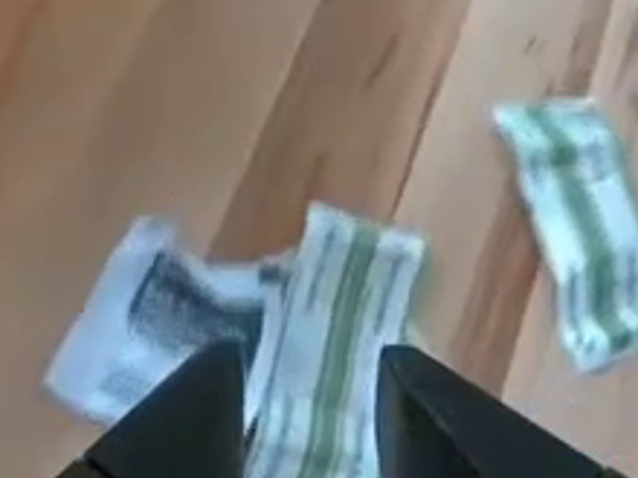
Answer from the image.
What is the depth value of pixel (140, 166)?
About 25.6 centimeters.
what is distance between the scattered white-and-green flat sachets at (569, 233) and pixel (140, 166)
About 12.5 centimeters.
What distance is pixel (192, 311) from the camera at?
About 24.4 centimeters.
